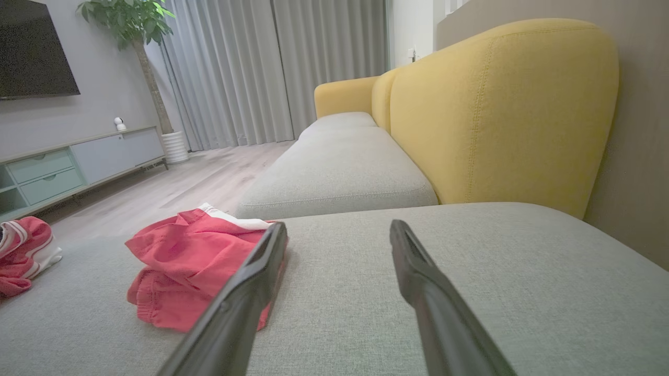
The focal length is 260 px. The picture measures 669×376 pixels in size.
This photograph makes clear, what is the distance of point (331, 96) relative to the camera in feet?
9.24

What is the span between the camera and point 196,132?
3.90 metres

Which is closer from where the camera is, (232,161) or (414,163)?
(414,163)

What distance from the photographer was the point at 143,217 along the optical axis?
1.66 meters

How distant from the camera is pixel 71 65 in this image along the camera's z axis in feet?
7.42

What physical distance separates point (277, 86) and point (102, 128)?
2.10 metres

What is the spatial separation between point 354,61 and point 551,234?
3698 mm

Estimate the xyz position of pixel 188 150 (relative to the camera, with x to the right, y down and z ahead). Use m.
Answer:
(-2.286, -0.916, 4.014)

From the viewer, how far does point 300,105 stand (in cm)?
369.6

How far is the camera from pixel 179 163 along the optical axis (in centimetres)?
328.6

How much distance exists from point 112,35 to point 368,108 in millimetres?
2913

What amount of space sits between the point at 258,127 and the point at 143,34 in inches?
64.47

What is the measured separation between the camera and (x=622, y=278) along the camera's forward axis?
260 mm

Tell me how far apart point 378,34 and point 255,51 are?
64.71 inches

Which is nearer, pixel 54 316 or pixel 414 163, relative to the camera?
pixel 54 316

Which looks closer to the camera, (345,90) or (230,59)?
(345,90)

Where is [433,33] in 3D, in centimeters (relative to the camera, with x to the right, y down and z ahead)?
(61.6, -110.5, 158.8)

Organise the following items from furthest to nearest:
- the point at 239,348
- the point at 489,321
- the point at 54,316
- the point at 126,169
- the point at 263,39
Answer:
the point at 263,39
the point at 126,169
the point at 54,316
the point at 489,321
the point at 239,348

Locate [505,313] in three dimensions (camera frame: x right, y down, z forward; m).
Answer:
(0.159, 0.098, 0.237)

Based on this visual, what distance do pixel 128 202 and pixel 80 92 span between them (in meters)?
1.34

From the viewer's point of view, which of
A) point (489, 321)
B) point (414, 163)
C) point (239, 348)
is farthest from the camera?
point (414, 163)

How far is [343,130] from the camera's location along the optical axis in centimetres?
148.4

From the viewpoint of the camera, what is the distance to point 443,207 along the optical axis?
0.48 m
